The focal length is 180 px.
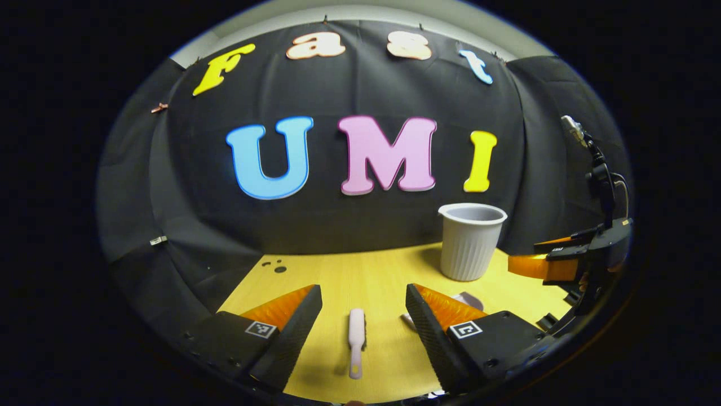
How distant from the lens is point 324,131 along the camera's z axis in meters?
0.556

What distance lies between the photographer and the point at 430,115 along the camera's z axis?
55.8 centimetres

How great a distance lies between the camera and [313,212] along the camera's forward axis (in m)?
0.652

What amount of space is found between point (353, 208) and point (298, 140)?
34.0cm

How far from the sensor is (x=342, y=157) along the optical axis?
1.949 feet

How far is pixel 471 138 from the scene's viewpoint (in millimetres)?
597

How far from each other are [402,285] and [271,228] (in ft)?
1.782

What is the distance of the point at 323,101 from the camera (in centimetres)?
51.6

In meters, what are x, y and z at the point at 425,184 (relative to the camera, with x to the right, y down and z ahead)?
(0.244, -0.081, 0.639)

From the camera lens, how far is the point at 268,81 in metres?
0.458

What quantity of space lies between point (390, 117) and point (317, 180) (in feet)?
1.180

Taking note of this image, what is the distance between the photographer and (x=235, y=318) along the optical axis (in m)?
0.066

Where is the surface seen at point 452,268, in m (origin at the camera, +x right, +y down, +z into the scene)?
(0.286, 0.229, 0.472)

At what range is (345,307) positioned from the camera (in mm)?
417

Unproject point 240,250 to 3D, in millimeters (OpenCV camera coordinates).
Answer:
(-547, 241, 668)

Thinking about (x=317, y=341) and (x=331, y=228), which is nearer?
(x=317, y=341)

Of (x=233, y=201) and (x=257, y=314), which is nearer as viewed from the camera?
(x=257, y=314)

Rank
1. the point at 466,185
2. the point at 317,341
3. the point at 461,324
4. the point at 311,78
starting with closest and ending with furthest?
the point at 461,324, the point at 317,341, the point at 311,78, the point at 466,185

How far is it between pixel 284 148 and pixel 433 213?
62.9cm

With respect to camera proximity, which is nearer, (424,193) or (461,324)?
(461,324)

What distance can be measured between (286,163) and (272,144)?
95 mm

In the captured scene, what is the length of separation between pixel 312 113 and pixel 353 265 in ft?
2.105

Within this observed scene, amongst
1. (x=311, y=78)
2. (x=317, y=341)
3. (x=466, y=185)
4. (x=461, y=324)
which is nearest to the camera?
(x=461, y=324)
